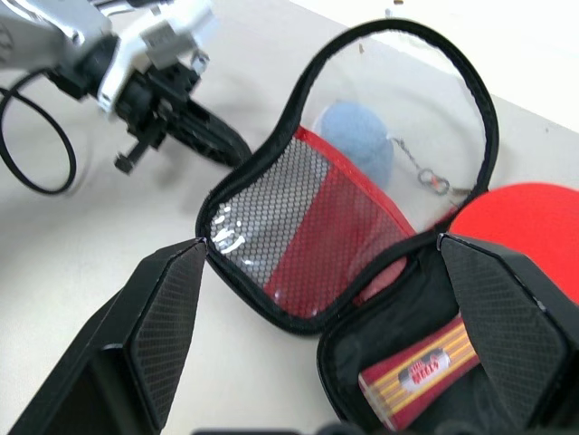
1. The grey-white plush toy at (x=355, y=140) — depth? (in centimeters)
Seen from the camera, the grey-white plush toy at (x=355, y=140) lies at a depth of 29 cm.
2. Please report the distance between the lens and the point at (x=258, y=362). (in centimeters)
The camera sees the point at (x=258, y=362) at a depth of 25 cm.
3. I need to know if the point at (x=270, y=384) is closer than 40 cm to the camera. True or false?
true
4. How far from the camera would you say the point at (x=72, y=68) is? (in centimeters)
The point at (x=72, y=68) is at a depth of 26 cm.
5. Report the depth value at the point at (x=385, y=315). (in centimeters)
The point at (x=385, y=315) lies at roughly 24 cm from the camera.
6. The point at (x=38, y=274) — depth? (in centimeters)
The image puts the point at (x=38, y=274) at a depth of 28 cm.
